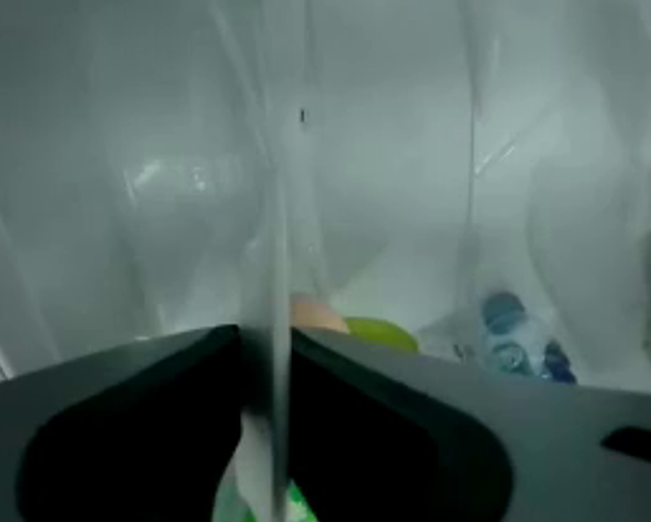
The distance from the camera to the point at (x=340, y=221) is 14.1 inches.
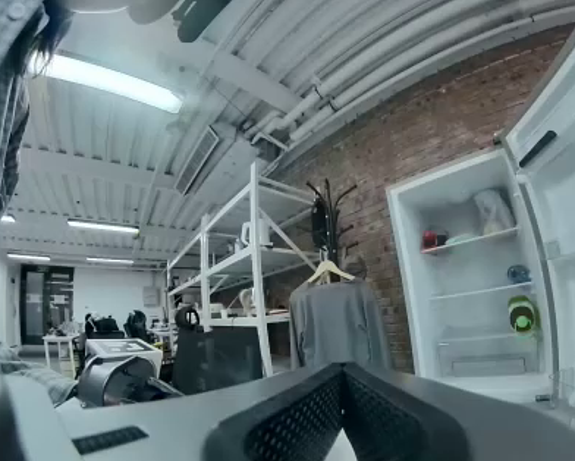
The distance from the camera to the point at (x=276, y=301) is 81.2 inches.
